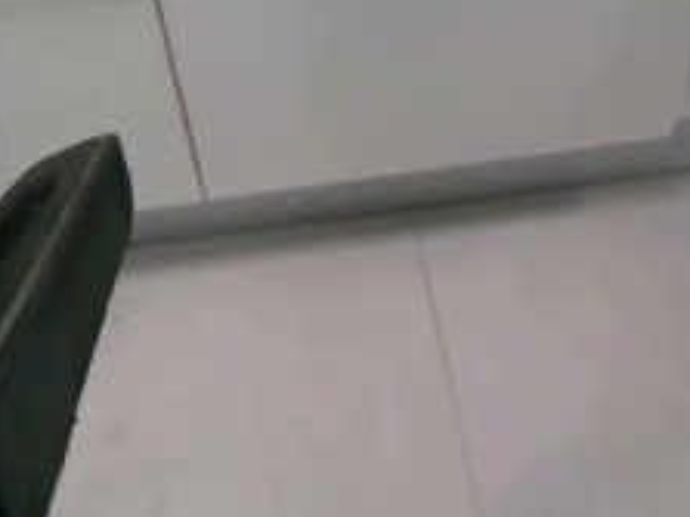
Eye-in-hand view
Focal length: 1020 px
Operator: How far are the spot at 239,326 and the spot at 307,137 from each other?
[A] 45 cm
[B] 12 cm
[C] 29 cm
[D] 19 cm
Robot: [D] 19 cm
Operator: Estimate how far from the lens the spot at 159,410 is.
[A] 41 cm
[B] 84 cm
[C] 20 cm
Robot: [B] 84 cm
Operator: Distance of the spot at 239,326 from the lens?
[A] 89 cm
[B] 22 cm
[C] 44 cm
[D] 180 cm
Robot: [A] 89 cm
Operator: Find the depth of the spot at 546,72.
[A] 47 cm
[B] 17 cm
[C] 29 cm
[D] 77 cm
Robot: [D] 77 cm
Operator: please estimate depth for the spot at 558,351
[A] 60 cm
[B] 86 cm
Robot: [B] 86 cm
